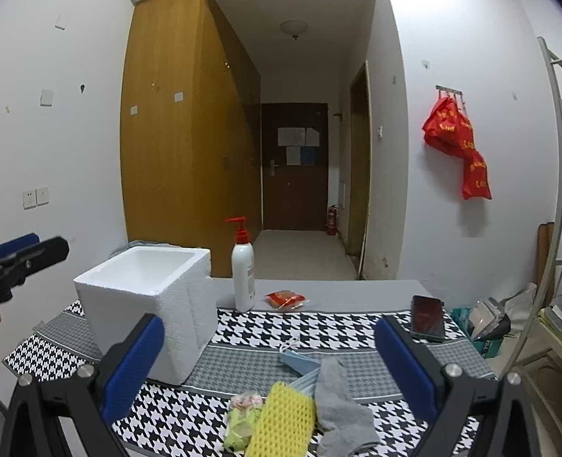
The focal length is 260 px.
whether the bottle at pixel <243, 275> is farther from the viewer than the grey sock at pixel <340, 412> yep
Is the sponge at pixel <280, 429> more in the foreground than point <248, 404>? yep
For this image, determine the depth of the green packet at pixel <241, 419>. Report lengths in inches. 9.3
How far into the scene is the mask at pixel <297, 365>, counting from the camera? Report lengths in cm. 34.3
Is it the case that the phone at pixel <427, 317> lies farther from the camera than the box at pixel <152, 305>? yep
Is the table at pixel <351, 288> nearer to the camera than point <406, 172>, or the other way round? table at pixel <351, 288>
